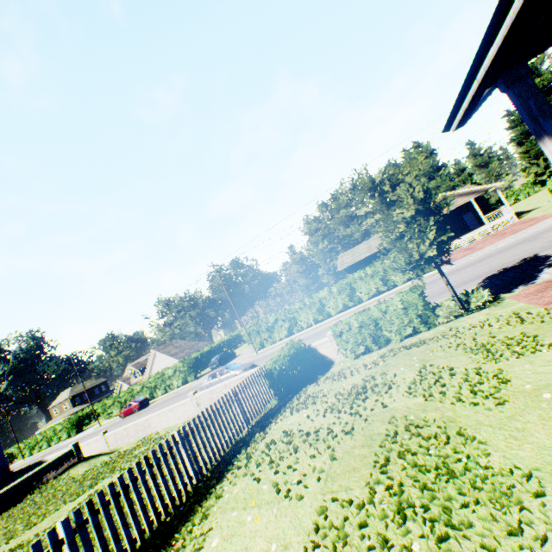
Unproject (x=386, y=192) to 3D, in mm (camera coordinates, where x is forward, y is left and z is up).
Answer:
(11016, -4423, 3322)

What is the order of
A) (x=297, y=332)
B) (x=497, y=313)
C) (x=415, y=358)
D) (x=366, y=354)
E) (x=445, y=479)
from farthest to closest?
1. (x=297, y=332)
2. (x=366, y=354)
3. (x=497, y=313)
4. (x=415, y=358)
5. (x=445, y=479)

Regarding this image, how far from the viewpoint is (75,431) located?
50094 millimetres

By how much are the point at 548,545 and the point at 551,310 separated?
710cm

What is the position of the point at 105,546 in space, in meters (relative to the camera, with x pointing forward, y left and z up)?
(4.38, 2.70, -4.29)

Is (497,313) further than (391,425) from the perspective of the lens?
Yes

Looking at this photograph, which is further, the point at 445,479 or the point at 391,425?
the point at 391,425

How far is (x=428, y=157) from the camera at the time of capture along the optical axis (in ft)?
238

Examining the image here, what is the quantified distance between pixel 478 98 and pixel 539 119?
0.73 meters

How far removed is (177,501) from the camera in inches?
226

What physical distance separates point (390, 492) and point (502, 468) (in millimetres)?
1380

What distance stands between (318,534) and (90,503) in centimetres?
381

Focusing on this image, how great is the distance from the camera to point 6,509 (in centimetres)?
1495

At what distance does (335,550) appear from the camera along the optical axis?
2879mm

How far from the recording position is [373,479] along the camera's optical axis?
3467 mm

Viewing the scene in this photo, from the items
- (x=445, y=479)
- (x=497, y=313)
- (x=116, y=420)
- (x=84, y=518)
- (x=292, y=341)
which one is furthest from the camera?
(x=116, y=420)

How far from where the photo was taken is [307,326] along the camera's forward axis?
1331 inches

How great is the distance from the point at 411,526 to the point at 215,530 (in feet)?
9.77

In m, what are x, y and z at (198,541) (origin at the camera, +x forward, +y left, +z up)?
(4.13, 1.16, -3.97)

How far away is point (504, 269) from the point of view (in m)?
14.5

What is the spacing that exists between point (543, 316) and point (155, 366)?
58.8 m

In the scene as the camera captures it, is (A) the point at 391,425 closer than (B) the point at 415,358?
Yes

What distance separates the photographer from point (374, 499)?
10.8ft
